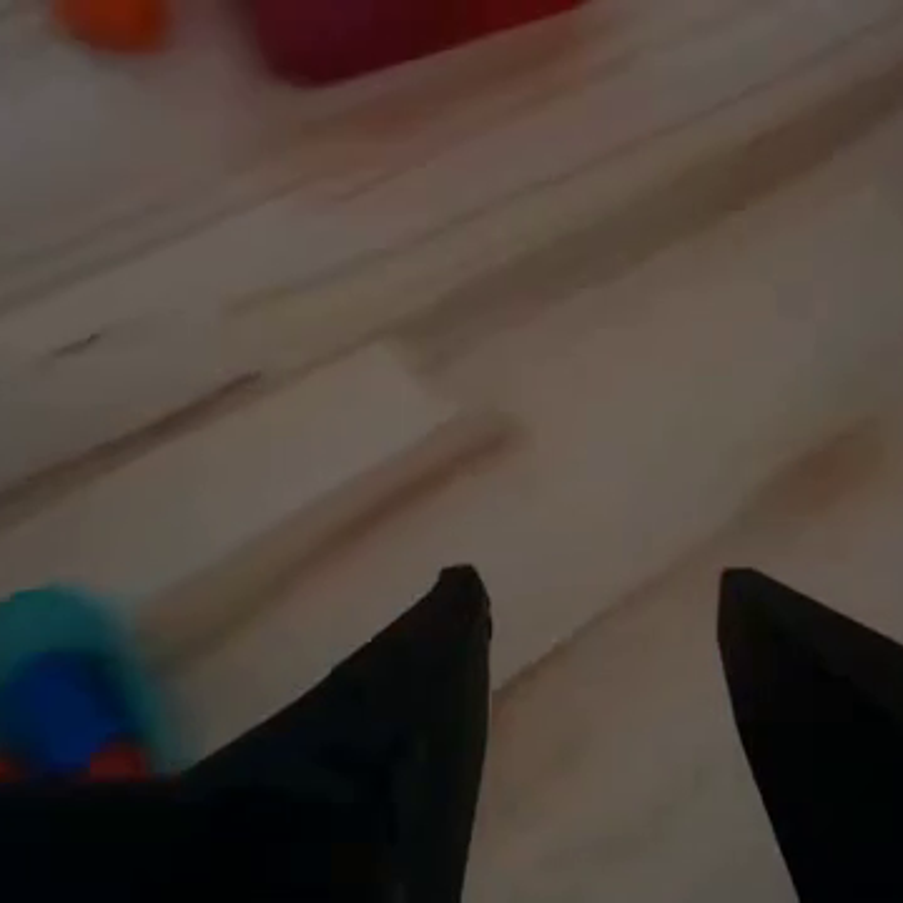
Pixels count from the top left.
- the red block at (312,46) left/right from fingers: 3.9 inches left.
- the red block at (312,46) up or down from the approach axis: Up.
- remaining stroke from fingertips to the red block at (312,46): 10.0 inches.
